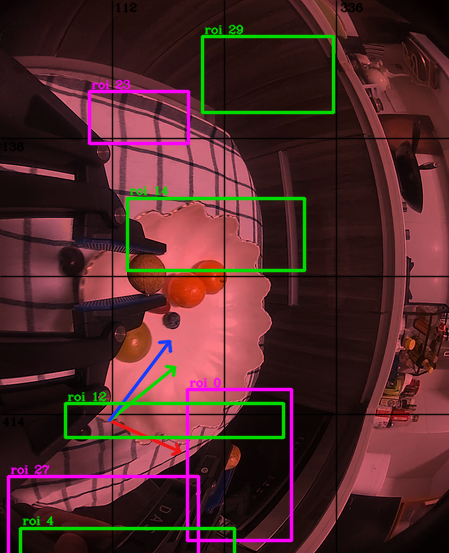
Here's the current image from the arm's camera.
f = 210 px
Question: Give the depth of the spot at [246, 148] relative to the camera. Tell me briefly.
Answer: Roughly 0.781 m from the viewpoint.

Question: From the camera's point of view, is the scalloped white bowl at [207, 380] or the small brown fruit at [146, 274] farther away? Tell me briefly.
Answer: The farther one is the scalloped white bowl.

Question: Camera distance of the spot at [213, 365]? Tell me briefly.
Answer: About 0.305 m.

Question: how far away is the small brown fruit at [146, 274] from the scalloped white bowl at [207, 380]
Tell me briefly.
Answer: Roughly 0.244 m in a straight line.

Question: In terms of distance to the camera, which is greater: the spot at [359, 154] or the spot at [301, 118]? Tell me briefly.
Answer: It would be the spot at [301, 118].

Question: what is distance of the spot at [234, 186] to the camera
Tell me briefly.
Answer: 0.355 m from the camera.

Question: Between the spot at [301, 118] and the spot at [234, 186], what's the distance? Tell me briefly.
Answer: roughly 0.574 m

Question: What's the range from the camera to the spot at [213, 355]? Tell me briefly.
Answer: It's roughly 0.313 m from the lens.

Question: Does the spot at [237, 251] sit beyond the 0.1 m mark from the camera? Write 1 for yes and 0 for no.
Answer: 1

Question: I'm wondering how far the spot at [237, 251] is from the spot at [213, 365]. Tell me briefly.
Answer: About 0.175 m, straight-line.

